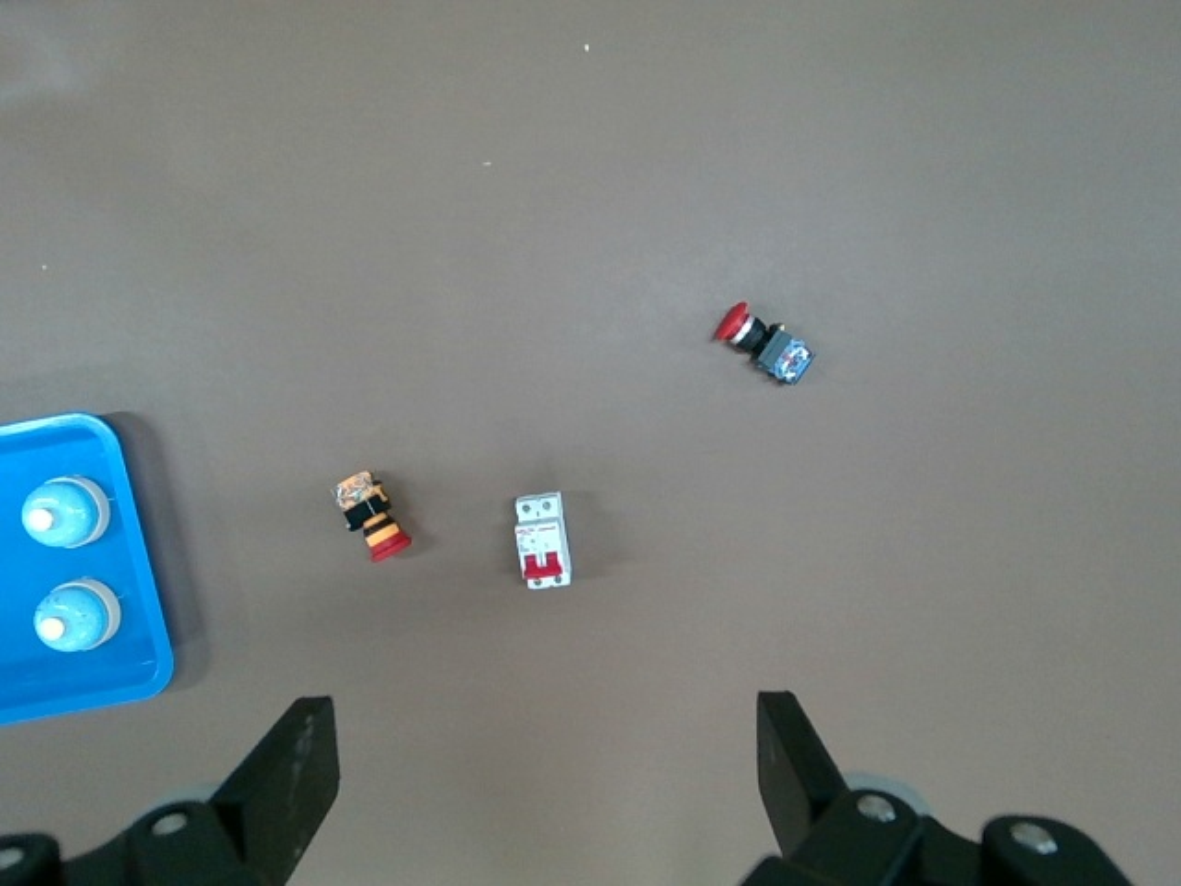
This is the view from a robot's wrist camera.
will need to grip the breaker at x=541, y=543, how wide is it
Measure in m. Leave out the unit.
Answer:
0.042
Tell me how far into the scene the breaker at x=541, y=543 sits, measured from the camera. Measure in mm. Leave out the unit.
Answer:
583
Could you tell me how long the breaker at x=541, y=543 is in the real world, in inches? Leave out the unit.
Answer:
3.0
